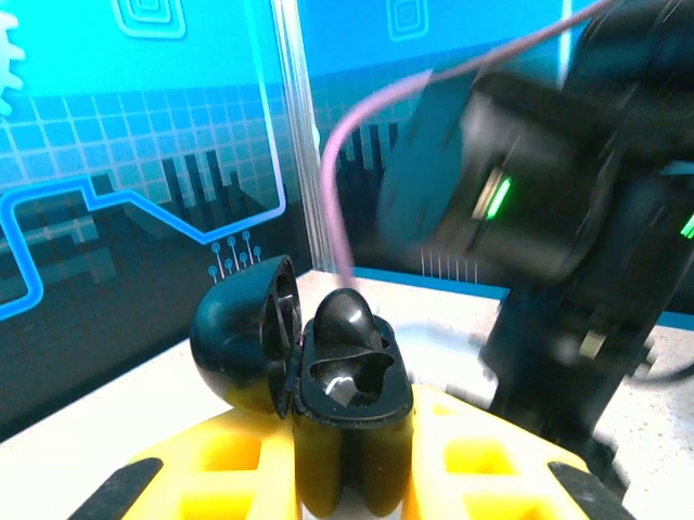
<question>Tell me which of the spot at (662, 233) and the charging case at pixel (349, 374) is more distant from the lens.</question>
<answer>the spot at (662, 233)</answer>
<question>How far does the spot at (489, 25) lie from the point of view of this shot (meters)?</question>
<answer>0.638 m</answer>
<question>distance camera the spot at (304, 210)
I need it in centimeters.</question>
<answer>95.4 cm</answer>
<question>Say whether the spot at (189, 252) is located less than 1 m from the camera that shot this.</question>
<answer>yes</answer>
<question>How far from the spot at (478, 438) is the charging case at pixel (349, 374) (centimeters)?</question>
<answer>2.4 cm</answer>
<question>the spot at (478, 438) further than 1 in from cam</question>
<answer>yes</answer>
